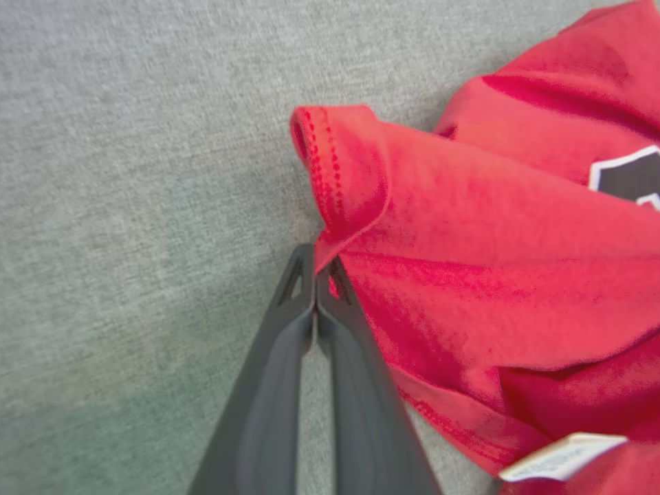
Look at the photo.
- closer to viewer point column 330, row 54 vs point column 26, row 337: point column 26, row 337
- point column 198, row 86 depth (from camera): 9.9 centimetres
- camera range to point column 471, row 293: 10.8 centimetres
- farthest of point column 126, row 283 and point column 412, row 401: point column 412, row 401
- distance from camera to point column 614, row 308: 11.6 centimetres
